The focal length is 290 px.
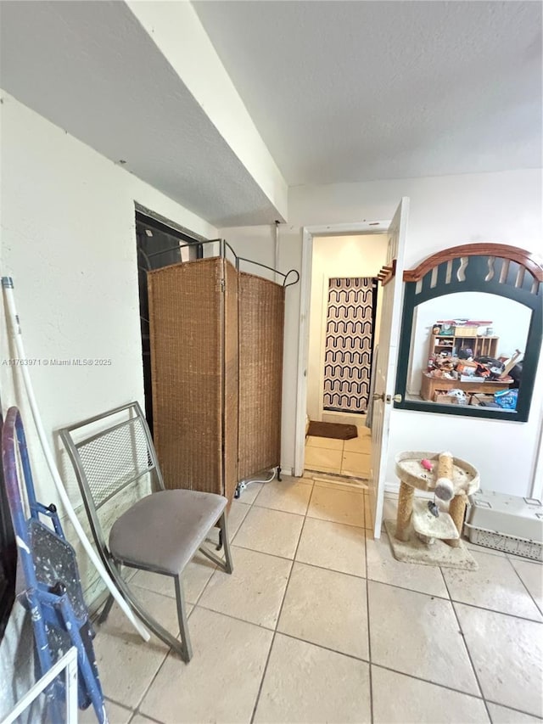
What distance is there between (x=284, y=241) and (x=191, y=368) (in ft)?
4.37

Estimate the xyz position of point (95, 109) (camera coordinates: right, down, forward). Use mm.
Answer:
(-612, -876, 1004)

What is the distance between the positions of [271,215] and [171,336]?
46.2 inches

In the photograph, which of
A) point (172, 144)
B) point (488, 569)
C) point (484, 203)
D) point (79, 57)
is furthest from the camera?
point (484, 203)

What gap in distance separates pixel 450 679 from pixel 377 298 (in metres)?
3.21

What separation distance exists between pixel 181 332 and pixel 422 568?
190cm

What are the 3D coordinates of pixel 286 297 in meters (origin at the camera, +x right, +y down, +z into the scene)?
(0.12, -0.53, 2.37)

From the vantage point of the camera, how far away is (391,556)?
5.59 ft

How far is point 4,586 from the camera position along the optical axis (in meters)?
0.96

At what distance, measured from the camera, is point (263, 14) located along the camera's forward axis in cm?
94

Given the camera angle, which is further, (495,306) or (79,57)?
(495,306)

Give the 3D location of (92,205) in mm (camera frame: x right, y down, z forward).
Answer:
(-793, -693, 1282)

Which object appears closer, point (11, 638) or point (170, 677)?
point (11, 638)

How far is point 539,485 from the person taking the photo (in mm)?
2057

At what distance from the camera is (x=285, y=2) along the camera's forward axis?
0.90 meters

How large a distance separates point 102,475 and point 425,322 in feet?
7.36

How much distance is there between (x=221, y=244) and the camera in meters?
1.63

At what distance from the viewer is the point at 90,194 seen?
1267 millimetres

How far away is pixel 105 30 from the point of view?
0.72m

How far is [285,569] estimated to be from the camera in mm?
1604

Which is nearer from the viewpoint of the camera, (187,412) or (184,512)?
(184,512)

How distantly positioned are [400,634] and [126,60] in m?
2.31

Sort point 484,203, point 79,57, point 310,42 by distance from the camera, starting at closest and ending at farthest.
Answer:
point 79,57 → point 310,42 → point 484,203
